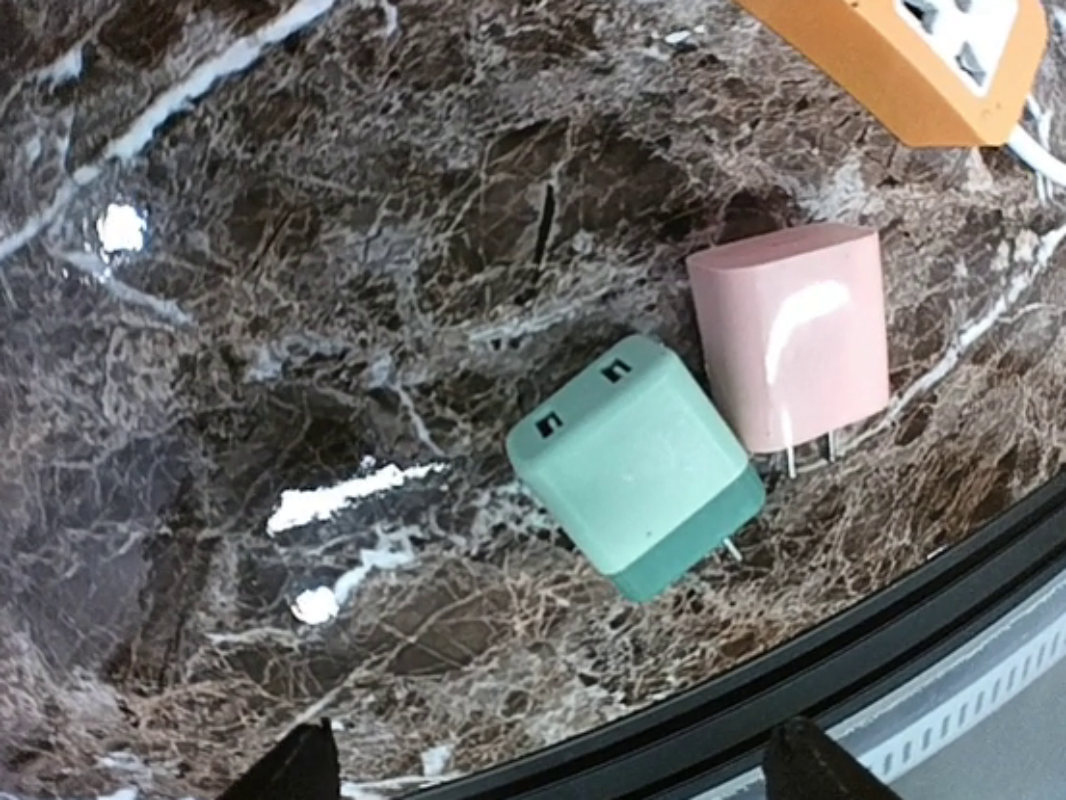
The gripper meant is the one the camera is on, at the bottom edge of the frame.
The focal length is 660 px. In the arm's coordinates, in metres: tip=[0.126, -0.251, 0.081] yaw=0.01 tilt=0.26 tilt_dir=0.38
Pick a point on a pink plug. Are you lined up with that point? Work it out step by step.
Pink plug: pixel (789, 301)
Going straight down, the gripper lands at: (485, 543)
Gap right in the picture ≈ 0.061 m
Gap up in the picture ≈ 0.059 m
Picture right, in the arm's axes = (cos(yaw), sin(yaw)) = (cos(0.01), sin(0.01)) = (1.000, 0.010)
Picture up, in the arm's axes = (-sin(yaw), cos(yaw)) = (-0.010, 1.000)
Move = gap right × picture right + gap up × picture up = 0.061 × (1.000, 0.010) + 0.059 × (-0.010, 1.000) = (0.060, 0.060) m
Goal = tip + move = (0.126, -0.251) + (0.060, 0.060) = (0.186, -0.191) m
Length of the move = √(0.060² + 0.060²) = 0.085 m
Lined up (within 0.02 m)? 0.085 ≥ 0.02, so no
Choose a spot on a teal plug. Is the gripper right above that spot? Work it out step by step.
Teal plug: pixel (631, 457)
Going straight down, the gripper lands at: (485, 543)
Gap right in the picture ≈ 0.027 m
Gap up in the picture ≈ 0.030 m
Picture right, in the arm's axes = (cos(yaw), sin(yaw)) = (cos(0.01), sin(0.01)) = (1.000, 0.010)
Picture up, in the arm's axes = (-sin(yaw), cos(yaw)) = (-0.010, 1.000)
Move = gap right × picture right + gap up × picture up = 0.027 × (1.000, 0.010) + 0.030 × (-0.010, 1.000) = (0.027, 0.030) m
Goal = tip + move = (0.126, -0.251) + (0.027, 0.030) = (0.153, -0.221) m
Length of the move = √(0.027² + 0.030²) = 0.040 m
Lined up (within 0.02 m)? 0.040 ≥ 0.02, so no
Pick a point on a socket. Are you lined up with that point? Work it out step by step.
Socket: pixel (928, 31)
Going straight down, the gripper lands at: (485, 543)
Gap right in the picture ≈ 0.096 m
Gap up in the picture ≈ 0.121 m
Picture right, in the arm's axes = (cos(yaw), sin(yaw)) = (cos(0.01), sin(0.01)) = (1.000, 0.010)
Picture up, in the arm's axes = (-sin(yaw), cos(yaw)) = (-0.010, 1.000)
Move = gap right × picture right + gap up × picture up = 0.096 × (1.000, 0.010) + 0.121 × (-0.010, 1.000) = (0.095, 0.122) m
Goal = tip + move = (0.126, -0.251) + (0.095, 0.122) = (0.221, -0.129) m
Length of the move = √(0.095² + 0.122²) = 0.155 m
Lined up (within 0.02 m)? 0.155 ≥ 0.02, so no
